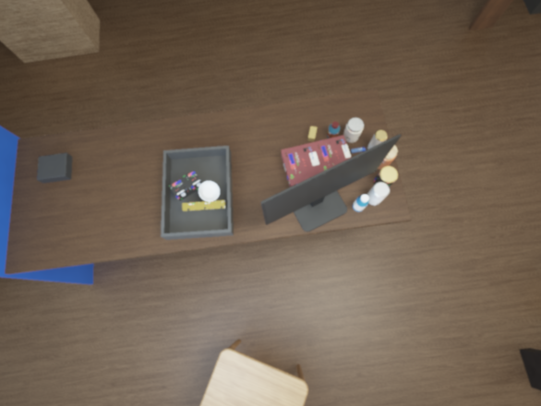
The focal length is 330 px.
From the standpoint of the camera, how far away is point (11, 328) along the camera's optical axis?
2.073m

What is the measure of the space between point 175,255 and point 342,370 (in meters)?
1.239

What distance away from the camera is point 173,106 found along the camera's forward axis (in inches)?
98.11

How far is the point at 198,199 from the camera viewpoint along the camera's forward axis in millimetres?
1510

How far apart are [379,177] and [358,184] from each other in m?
0.117

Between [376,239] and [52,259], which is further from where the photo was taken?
[376,239]

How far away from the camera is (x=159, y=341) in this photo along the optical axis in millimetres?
2024

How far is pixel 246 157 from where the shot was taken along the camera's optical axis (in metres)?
1.565

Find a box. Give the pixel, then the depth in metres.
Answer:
(186, 185), 1.453 metres

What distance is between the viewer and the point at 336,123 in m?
1.483

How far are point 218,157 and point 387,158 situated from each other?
0.755 meters

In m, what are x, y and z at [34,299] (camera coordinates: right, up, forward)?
(-1.532, -0.626, 2.119)

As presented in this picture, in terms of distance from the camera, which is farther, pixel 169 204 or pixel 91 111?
pixel 91 111

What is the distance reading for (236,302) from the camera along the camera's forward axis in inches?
81.72

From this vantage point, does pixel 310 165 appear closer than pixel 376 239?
Yes

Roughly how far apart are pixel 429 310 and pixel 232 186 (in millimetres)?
1438

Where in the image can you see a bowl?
[209, 191]

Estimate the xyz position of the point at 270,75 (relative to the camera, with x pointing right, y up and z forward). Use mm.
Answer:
(-4, 978, 2540)

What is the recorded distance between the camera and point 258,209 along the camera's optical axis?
4.888 ft

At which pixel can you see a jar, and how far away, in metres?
(353, 129), 1.465 metres
